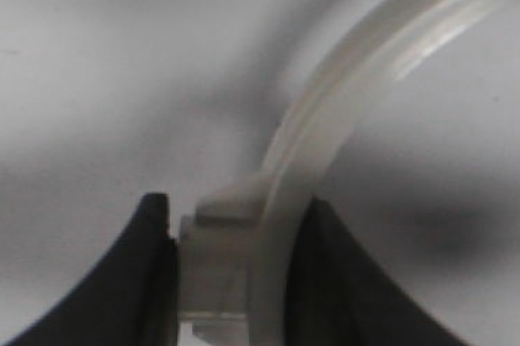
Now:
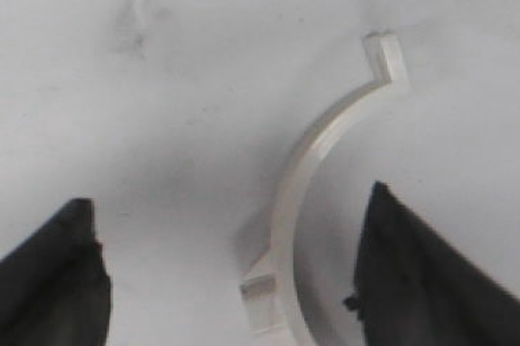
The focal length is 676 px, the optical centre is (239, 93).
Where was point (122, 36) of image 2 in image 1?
out of view
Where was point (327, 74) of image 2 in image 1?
out of view
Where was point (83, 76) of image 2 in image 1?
out of view
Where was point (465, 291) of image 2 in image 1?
on the gripper
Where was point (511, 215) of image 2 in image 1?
out of view
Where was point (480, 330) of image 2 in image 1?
on the gripper
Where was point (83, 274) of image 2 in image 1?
on the gripper
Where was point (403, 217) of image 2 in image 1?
on the gripper
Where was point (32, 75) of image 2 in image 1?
out of view
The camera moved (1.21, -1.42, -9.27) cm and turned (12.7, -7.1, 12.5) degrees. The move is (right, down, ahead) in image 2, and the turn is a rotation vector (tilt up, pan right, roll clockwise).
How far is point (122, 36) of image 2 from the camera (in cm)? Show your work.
In image 1: out of view, so can't triangulate
Depth by eye ≈ 23.0 cm
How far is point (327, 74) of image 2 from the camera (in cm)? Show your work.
In image 1: out of view, so can't triangulate
Depth by eye ≈ 23.2 cm
